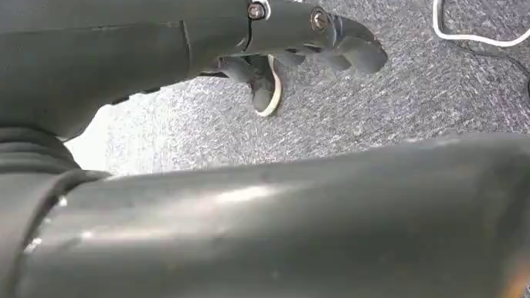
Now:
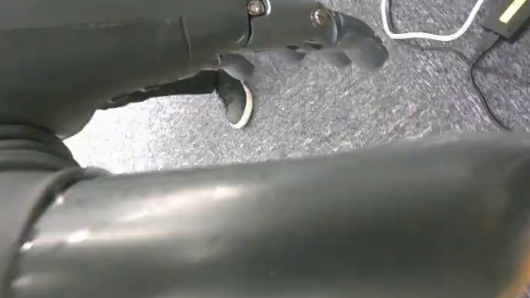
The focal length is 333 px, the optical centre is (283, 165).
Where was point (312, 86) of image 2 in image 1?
[347, 80]
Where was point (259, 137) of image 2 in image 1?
[284, 128]
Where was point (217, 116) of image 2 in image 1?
[242, 102]
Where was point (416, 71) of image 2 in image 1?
[464, 77]
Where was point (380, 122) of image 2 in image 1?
[417, 127]
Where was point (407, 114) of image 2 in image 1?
[448, 122]
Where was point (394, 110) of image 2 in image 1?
[434, 117]
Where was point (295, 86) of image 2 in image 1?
[328, 78]
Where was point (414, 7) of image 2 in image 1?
[470, 6]
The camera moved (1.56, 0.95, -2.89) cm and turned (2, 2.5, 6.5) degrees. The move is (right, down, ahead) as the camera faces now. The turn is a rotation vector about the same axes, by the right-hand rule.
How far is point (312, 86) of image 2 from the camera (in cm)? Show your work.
In image 1: (347, 80)
Lens distortion: small
With the camera's turn undone = (347, 80) rotated by (-2, -2.5, -6.5) degrees = (322, 87)
Shift in x = 322 - 312 = 10 px
Pixels from centre = 322 - 283 = 39 px
Depth = (focal length * move right - pixels from centre * move ahead) / shift = (333 * 1.56 - 39 * (-2.89)) / 10 = (519.48 - (-112.71)) / 10 = 632.19 / 10 = 63.2 cm
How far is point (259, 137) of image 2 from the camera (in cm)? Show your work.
In image 1: (284, 128)
Lens distortion: small
With the camera's turn undone = (284, 128) rotated by (-2, -2.5, -6.5) degrees = (266, 141)
Shift in x = 266 - 259 = 7 px, too small to triangulate
Depth ≈ 67.9 cm
